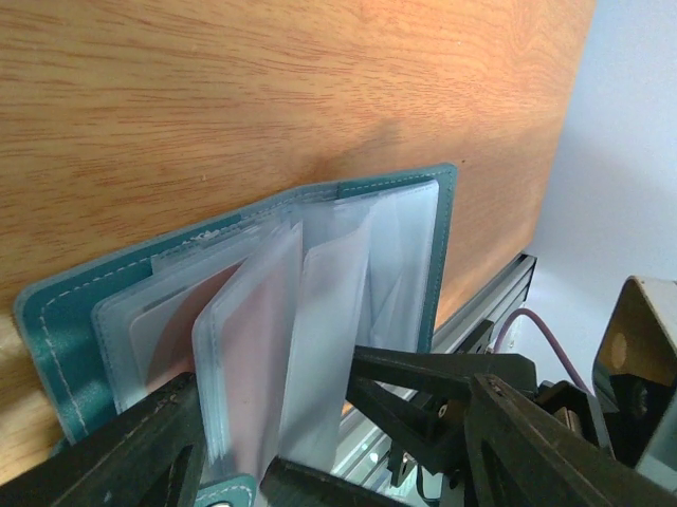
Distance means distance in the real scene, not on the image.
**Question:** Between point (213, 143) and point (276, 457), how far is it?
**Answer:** 9.0 cm

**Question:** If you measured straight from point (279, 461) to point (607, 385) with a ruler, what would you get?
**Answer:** 10.8 cm

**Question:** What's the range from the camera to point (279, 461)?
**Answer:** 11.7 cm

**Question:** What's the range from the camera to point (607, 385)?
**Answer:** 13.5 cm

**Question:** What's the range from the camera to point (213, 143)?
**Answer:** 11.1 cm

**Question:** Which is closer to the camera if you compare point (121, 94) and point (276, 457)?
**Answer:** point (121, 94)

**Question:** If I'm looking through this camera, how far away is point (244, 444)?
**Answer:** 10.9 cm

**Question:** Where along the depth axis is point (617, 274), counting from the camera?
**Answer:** 54.1 cm

